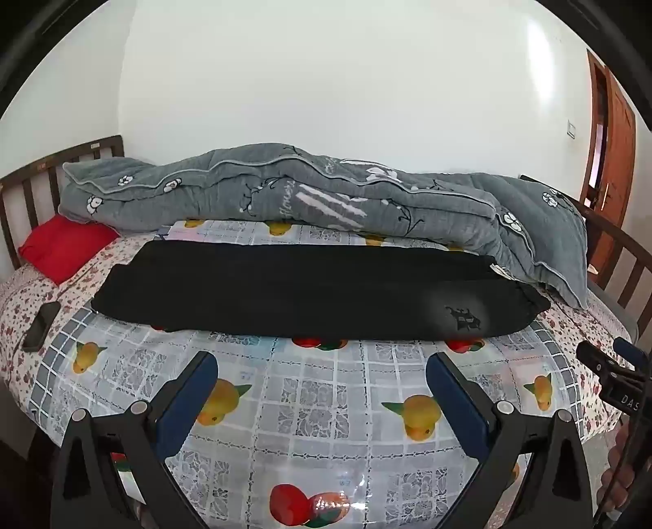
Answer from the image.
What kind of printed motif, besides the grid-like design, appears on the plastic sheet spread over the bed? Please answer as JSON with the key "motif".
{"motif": "fruit"}

Let me know the depth of the dark logo at <462, 317>.
39.1 cm

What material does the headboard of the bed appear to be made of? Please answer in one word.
Wood

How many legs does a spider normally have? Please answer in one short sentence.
A spider normally has eight legs.

Estimate the real-world distance between the fruit-print plastic sheet at <309, 403> and the grey flowered quilt at <326, 195>.
48.5 cm

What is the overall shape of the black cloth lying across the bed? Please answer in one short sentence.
The black cloth forms a long, roughly rectangular strip.

